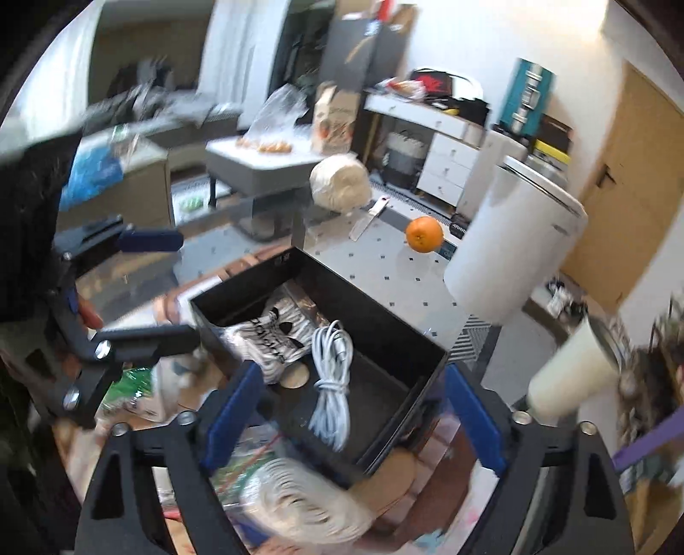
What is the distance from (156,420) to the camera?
0.157 metres

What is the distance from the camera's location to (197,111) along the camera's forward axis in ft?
3.870

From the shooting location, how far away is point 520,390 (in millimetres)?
274

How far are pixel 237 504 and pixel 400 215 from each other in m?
0.562

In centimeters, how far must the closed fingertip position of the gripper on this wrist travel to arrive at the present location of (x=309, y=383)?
11.2

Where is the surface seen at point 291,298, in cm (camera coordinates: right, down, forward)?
(-6.3, 0.2, 25.4)

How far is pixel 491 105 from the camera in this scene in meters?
1.361

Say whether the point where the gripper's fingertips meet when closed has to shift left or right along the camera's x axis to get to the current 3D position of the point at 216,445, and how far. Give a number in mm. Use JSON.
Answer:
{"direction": "left", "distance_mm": 41}

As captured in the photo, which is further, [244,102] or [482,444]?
[244,102]

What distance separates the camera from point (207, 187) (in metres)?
1.340

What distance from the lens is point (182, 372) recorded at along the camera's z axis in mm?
172

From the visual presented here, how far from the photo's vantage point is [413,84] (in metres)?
1.526

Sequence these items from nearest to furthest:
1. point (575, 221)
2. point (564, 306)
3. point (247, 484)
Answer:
point (247, 484) → point (575, 221) → point (564, 306)

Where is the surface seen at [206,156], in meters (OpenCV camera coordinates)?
(-0.762, -0.715, 1.051)

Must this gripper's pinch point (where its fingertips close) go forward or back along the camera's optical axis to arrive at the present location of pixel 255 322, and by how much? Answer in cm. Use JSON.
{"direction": "forward", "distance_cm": 7.0}

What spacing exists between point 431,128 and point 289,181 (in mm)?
1269

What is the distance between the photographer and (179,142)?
3.912 ft

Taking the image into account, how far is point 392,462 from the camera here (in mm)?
189

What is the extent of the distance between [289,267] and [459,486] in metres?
0.270

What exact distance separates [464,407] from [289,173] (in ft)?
3.419

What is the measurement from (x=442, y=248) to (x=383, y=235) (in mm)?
122

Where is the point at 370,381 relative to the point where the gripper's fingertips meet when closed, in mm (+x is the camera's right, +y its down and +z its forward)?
(13, 46, 113)

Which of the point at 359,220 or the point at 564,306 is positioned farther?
the point at 564,306

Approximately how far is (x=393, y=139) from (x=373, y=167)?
445mm

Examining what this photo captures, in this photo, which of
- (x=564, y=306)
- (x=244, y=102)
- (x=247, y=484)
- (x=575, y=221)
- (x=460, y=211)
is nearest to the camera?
(x=247, y=484)

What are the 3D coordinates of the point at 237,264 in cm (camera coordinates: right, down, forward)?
(-15.4, -4.1, 31.8)

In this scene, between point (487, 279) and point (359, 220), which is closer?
point (487, 279)
